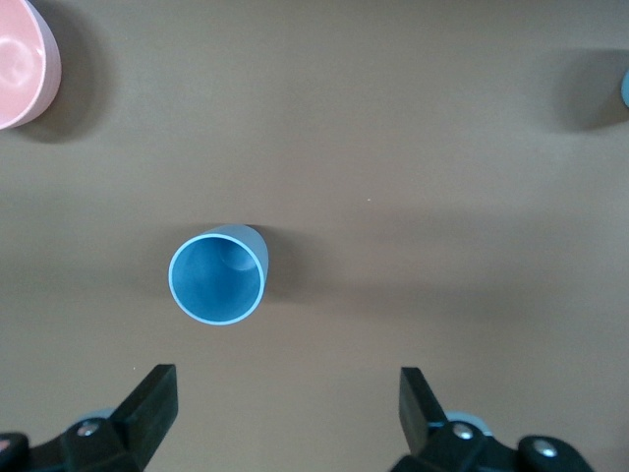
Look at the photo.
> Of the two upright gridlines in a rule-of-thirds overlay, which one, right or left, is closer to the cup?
left
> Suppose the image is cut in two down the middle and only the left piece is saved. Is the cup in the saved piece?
yes
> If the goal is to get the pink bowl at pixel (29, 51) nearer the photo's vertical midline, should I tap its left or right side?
left
